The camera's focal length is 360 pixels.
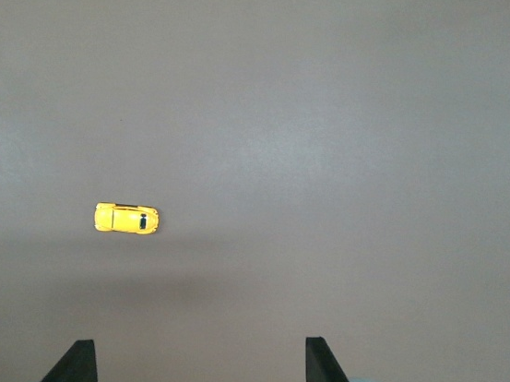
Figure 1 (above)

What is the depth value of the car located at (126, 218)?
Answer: 575 millimeters.
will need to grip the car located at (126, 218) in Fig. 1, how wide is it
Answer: 43 millimeters.
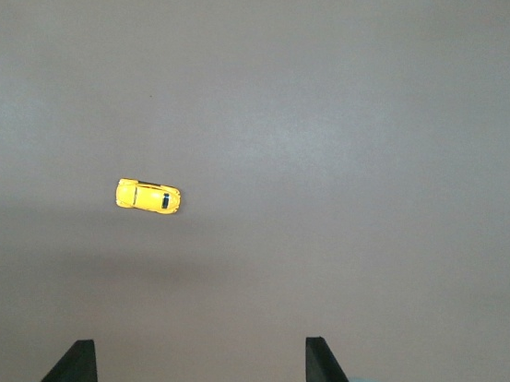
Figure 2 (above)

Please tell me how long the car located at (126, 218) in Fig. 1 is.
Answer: 106 millimeters.
